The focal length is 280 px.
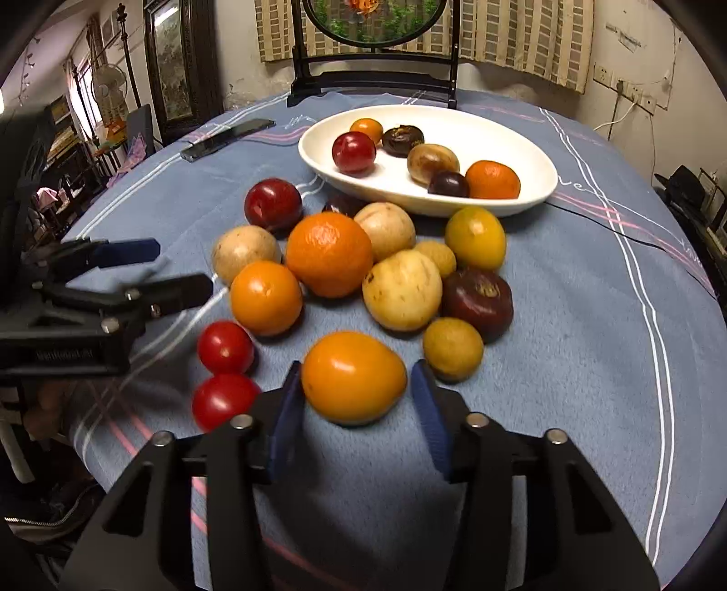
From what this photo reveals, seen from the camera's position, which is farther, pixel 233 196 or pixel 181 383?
pixel 233 196

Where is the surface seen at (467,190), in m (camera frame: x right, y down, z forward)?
(0.077, -0.076, 0.180)

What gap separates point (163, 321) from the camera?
0.488 feet

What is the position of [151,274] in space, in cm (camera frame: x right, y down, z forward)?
(-16.6, -1.8, 17.7)

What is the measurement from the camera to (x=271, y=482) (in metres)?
0.06

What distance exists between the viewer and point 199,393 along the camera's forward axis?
97mm

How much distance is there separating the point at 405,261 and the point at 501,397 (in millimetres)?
79

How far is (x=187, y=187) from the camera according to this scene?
270mm

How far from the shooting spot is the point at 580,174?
0.25 m

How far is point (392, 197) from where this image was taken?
170 mm

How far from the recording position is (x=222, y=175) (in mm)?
275

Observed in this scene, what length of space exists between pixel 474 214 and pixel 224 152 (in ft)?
1.16

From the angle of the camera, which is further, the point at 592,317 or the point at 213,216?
the point at 213,216

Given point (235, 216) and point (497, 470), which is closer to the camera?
point (497, 470)

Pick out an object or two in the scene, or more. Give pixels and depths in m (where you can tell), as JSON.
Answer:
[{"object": "thin black cable", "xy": [605, 227]}, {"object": "small orange fruit", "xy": [353, 378], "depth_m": 0.095}, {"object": "big orange", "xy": [330, 255], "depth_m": 0.130}]

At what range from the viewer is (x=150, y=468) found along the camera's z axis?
0.158ft

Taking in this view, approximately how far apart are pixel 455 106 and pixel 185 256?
1.683 ft

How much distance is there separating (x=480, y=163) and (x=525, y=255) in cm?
7.6
